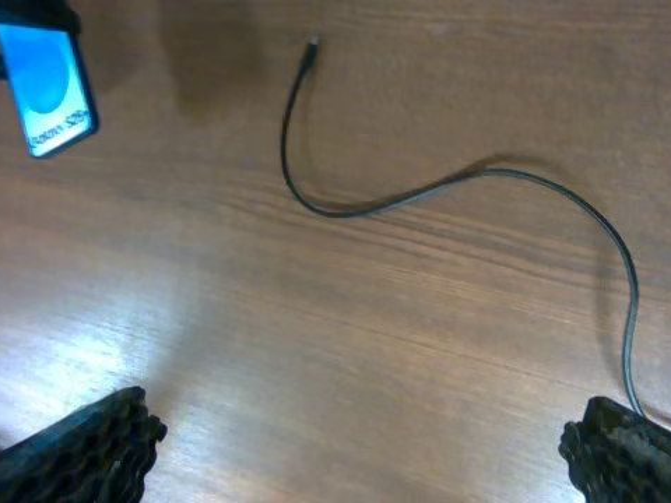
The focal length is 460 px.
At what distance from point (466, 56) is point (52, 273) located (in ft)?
1.491

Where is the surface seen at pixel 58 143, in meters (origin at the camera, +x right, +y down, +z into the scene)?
(-0.207, -0.081, 0.353)

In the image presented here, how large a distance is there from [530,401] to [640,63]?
0.820 feet

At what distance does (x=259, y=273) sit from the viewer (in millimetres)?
402

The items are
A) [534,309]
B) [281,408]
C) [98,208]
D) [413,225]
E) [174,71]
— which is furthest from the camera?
[98,208]

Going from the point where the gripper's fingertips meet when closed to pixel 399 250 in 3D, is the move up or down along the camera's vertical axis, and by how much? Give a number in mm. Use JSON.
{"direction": "up", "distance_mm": 35}

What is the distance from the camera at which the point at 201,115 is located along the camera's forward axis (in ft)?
1.379

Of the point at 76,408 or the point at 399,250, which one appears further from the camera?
the point at 76,408

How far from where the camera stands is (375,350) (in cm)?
36.5

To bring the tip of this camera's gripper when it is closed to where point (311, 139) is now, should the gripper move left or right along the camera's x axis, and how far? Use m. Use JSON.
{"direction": "left", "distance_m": 0.027}

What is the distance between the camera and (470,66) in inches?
13.15

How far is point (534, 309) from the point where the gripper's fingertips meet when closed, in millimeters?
265

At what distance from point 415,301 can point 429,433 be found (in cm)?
10.5

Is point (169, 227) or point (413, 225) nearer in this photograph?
point (413, 225)

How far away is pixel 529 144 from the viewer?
0.320 m

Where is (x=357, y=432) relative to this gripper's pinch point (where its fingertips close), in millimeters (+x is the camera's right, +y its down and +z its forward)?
(12, 114, 277)

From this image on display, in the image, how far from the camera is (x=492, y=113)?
12.94 inches

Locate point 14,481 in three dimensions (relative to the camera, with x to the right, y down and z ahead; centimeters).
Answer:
(-4.3, 3.1, 6.4)

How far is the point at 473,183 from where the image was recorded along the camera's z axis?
1.099 ft

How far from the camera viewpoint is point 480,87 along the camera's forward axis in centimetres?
33.2

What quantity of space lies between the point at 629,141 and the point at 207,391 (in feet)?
1.310

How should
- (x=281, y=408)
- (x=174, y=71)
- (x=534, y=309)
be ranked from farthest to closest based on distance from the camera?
(x=174, y=71), (x=281, y=408), (x=534, y=309)

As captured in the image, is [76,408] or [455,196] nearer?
[455,196]

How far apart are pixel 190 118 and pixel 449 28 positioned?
240 millimetres

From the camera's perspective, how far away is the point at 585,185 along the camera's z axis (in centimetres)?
30.7

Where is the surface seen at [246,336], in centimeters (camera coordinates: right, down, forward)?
(-7.8, 7.5, 40.8)

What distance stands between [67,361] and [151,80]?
0.973ft
